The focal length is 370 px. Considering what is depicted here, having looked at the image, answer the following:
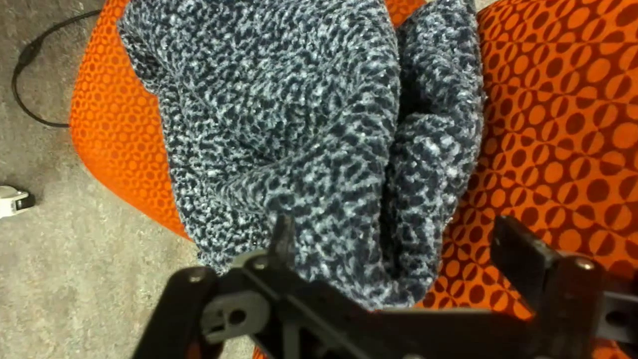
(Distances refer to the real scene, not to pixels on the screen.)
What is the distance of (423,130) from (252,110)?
15.1 centimetres

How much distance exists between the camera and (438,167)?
217mm

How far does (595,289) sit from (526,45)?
8.18 inches

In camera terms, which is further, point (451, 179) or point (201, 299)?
point (451, 179)

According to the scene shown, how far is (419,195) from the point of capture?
0.706ft

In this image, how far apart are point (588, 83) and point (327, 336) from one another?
0.685ft

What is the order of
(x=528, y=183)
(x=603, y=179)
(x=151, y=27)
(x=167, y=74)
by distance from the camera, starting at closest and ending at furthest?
(x=603, y=179) < (x=528, y=183) < (x=151, y=27) < (x=167, y=74)

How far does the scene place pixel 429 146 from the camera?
8.60 inches

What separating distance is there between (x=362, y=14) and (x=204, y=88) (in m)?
0.153

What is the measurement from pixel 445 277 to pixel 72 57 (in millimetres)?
1175

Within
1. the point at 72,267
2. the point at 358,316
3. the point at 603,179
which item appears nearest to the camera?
the point at 358,316

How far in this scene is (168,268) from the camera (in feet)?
3.848

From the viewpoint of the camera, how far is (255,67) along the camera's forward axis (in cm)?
32.9

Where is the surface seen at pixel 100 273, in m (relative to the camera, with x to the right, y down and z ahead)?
(-0.721, 0.310, 1.208)

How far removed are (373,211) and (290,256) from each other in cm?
7.0

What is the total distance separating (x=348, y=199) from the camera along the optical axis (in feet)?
0.644

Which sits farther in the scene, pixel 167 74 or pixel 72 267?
pixel 72 267

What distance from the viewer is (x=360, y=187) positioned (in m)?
0.196

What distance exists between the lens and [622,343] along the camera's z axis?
112 millimetres

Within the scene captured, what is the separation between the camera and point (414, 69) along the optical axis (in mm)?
265

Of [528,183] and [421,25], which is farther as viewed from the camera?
[421,25]

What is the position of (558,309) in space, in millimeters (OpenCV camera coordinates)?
(56, 30, 86)

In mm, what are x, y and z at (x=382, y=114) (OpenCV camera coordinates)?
(38, -40, 219)
